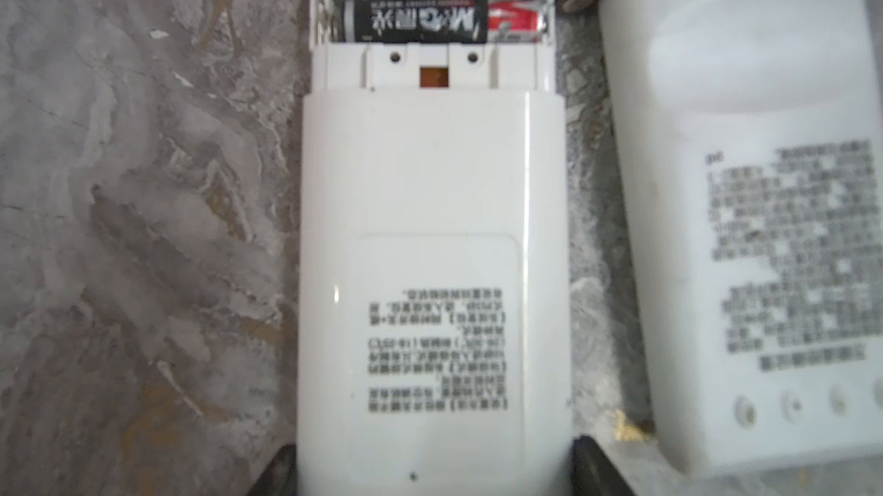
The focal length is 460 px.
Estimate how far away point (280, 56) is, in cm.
10.7
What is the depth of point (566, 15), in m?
0.11
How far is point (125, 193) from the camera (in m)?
0.11
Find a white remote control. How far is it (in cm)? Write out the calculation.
Pixel: (432, 244)
Opposite edges: (300, 275), (567, 275)
Size in the image = 567 - 300 = 267 px
Physical size ≈ 5.1 cm
Distance = focal length · physical size / size in the image = 460 · 5.1 / 267 = 8.8 cm
